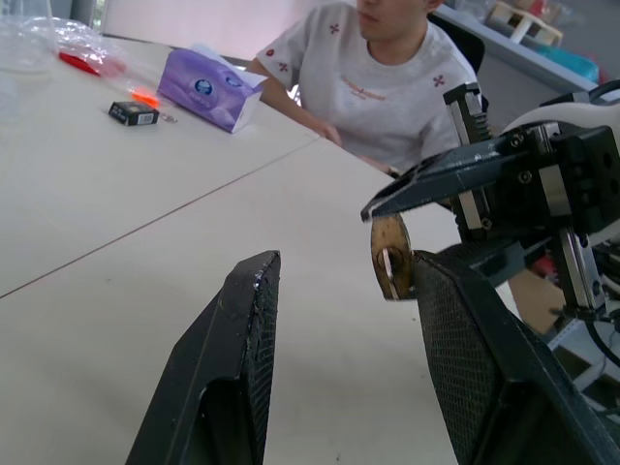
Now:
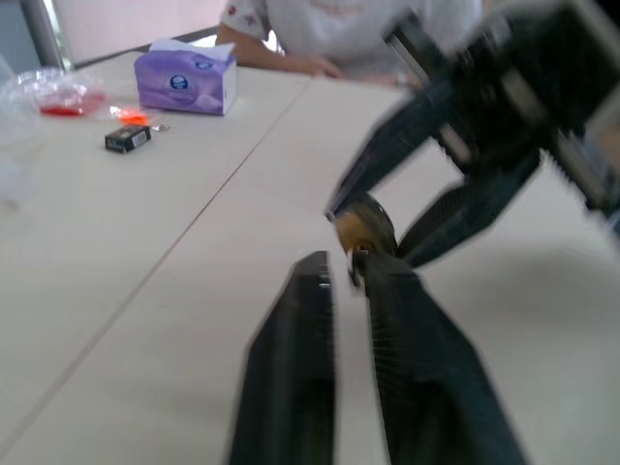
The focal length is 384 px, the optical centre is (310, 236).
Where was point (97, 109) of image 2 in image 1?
[114, 77]
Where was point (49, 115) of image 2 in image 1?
[65, 62]
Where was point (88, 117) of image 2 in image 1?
[102, 80]
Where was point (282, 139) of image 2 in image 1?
[278, 176]
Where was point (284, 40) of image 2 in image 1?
[306, 96]
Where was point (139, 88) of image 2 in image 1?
[163, 76]
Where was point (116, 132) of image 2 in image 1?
[126, 103]
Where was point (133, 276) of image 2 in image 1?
[89, 239]
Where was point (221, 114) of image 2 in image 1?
[229, 131]
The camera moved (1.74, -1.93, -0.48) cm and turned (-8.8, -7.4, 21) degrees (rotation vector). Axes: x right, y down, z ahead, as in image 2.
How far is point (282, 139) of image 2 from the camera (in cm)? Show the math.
Match in image 1: (278, 176)
Lens distortion: small
Without the rotation = (278, 176) rotated by (8.8, 7.4, -21) degrees = (296, 122)
Disparity in y = 122 - 139 = -17 px
Pixels from centre = 122 - 236 = -114 px
Depth = (focal length · move down - pixels from centre · move ahead) / disparity = (384 · (-1.93) - (-114) · (-0.48)) / (-17) = (-741.12 - 54.72) / (-17) = -795.84 / (-17) = 46.8 cm
